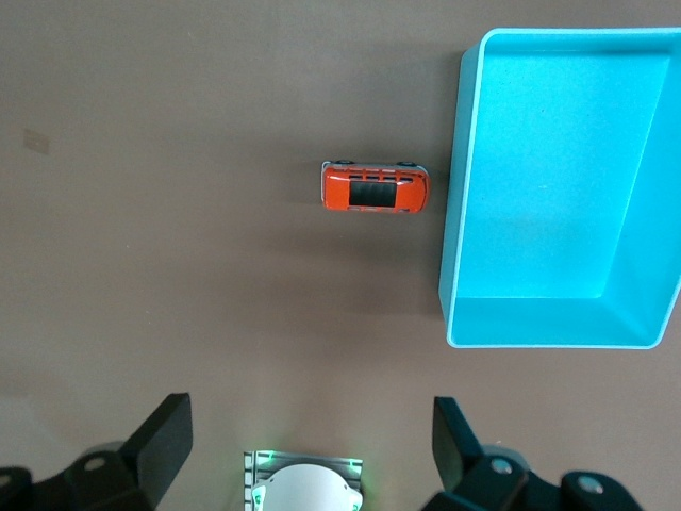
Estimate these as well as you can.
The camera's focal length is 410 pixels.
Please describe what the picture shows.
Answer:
The picture shows a small orange toy vehicle beside an empty bright blue bin on a plain brownish-grey surface, with black gripper parts and a white device visible along the bottom edge.
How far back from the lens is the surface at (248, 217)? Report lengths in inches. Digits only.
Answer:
20.2
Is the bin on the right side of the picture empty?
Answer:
Yes, it is empty.
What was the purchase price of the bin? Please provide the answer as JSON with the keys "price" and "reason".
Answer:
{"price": null, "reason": "The purchase price cannot be determined from the photo."}
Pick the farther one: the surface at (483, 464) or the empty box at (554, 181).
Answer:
empty box at (554, 181)
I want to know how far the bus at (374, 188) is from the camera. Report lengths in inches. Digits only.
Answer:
17.4
